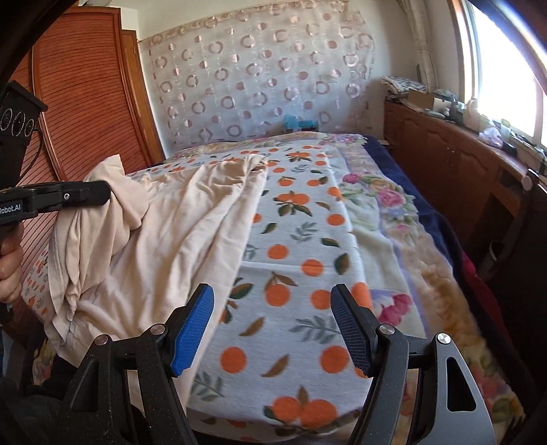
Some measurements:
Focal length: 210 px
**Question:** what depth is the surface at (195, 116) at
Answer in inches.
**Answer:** about 73.4 in

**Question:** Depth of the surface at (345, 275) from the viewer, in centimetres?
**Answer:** about 17.8 cm

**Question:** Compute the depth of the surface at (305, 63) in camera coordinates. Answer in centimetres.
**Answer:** about 144.4 cm

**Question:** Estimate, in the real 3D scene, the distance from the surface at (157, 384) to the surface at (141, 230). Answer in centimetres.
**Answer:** about 26.2 cm

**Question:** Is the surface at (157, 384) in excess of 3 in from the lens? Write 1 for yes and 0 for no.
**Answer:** 0

